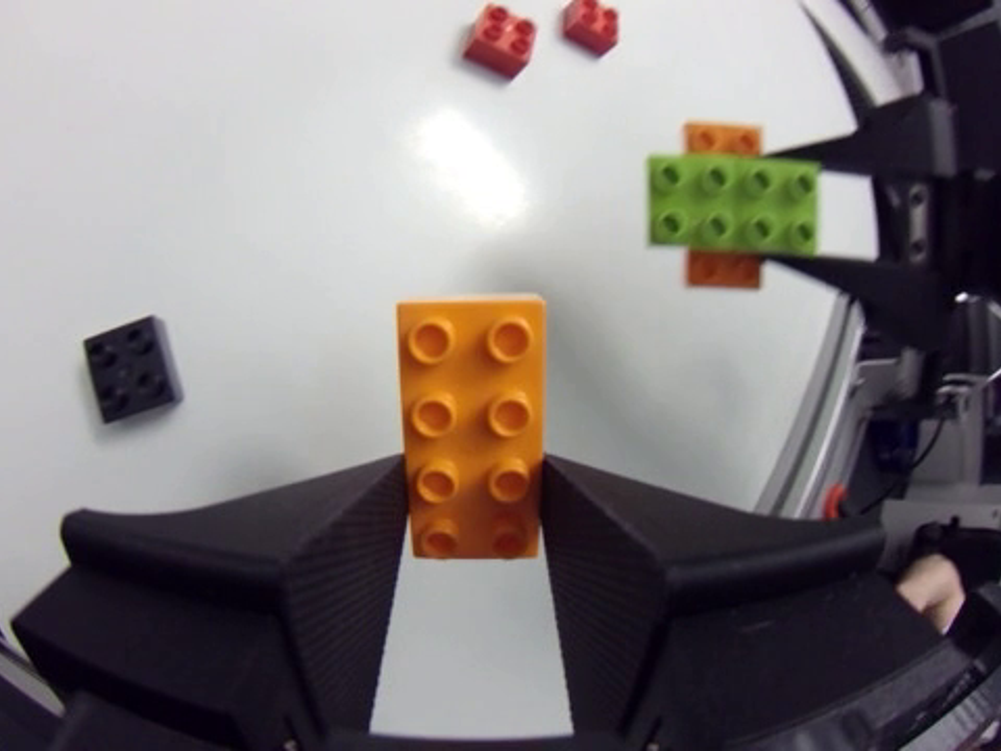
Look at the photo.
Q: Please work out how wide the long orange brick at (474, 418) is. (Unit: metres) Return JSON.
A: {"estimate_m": 0.031}
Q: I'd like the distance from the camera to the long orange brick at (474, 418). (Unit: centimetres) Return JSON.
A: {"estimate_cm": 10.2}
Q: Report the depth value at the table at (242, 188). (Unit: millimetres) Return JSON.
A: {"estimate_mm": 173}
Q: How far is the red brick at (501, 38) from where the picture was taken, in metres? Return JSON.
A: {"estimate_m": 0.209}
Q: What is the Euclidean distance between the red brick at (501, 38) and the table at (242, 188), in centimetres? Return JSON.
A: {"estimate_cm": 14.8}
